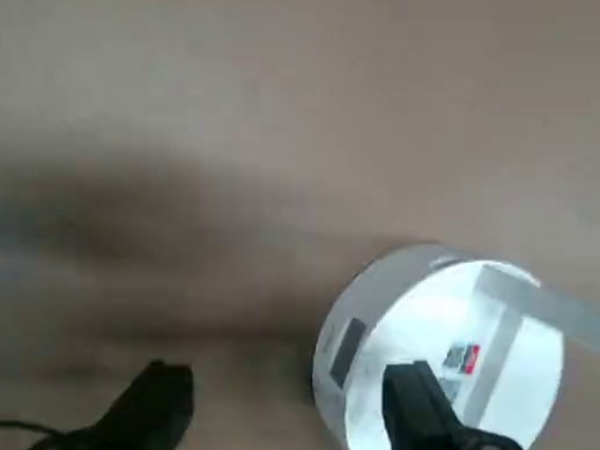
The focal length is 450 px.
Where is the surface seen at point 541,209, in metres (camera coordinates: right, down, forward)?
(0.132, -0.008, 0.237)

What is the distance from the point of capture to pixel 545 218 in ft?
0.784

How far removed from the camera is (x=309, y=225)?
0.641ft

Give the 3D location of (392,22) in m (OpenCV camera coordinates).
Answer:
(0.040, -0.088, 0.192)

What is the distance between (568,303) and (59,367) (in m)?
0.186

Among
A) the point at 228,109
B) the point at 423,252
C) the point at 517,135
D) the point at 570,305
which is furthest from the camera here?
the point at 517,135

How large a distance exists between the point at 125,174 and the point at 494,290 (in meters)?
0.152

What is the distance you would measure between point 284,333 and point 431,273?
0.070 metres

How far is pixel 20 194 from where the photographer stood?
0.159 metres

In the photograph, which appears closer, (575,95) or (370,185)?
(370,185)

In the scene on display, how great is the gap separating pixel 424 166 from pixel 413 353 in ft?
0.283

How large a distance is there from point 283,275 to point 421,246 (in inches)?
2.59

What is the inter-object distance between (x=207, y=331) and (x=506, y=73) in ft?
0.611

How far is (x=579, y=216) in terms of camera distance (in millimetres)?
248

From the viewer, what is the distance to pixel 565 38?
0.224 m

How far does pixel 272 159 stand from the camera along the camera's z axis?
18.5 centimetres

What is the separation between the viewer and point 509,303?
0.171 meters

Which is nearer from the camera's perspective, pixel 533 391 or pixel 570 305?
pixel 570 305

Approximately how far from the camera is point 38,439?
17.6 cm

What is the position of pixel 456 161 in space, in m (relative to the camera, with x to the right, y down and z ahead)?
(0.076, -0.031, 0.214)

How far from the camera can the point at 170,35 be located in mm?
166

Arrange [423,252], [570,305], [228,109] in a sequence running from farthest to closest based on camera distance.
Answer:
1. [423,252]
2. [228,109]
3. [570,305]

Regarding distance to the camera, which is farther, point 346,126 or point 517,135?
point 517,135
